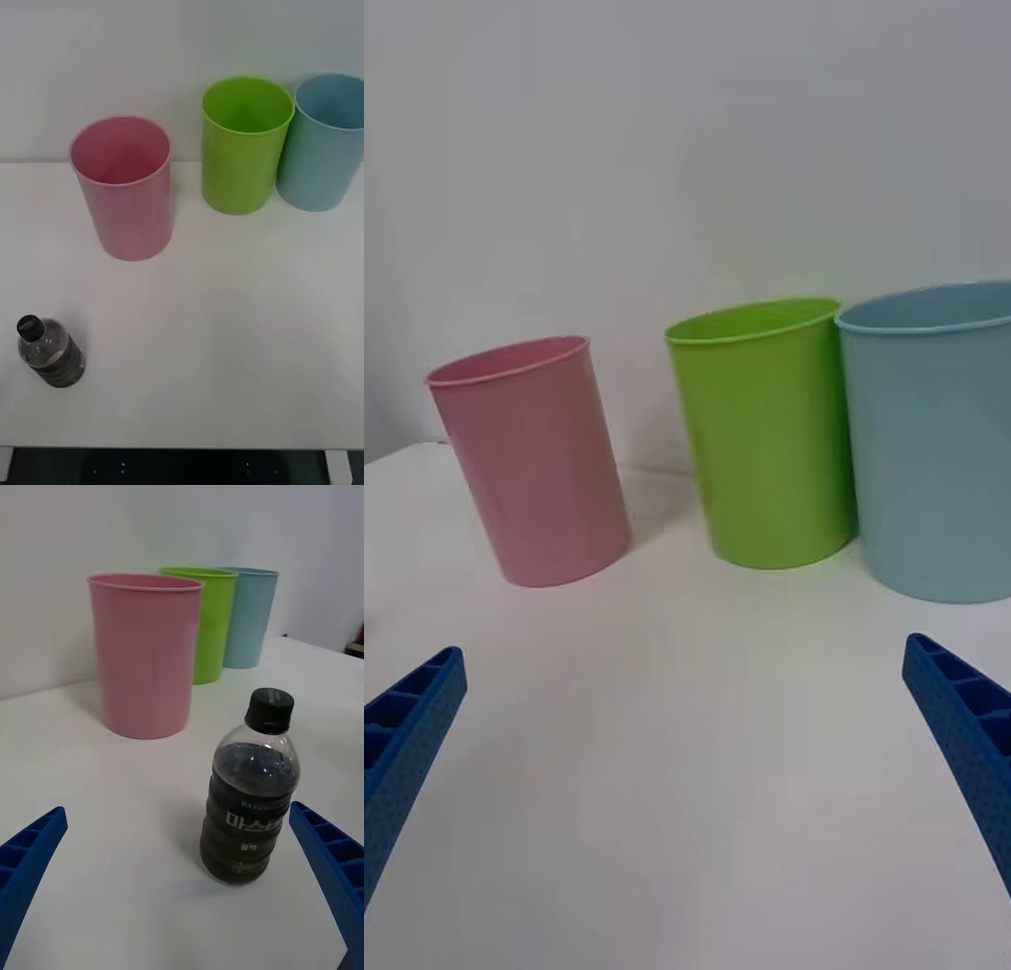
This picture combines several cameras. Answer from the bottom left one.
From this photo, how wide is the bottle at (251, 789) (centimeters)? 6.4 cm
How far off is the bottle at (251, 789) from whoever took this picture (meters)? 0.217 m
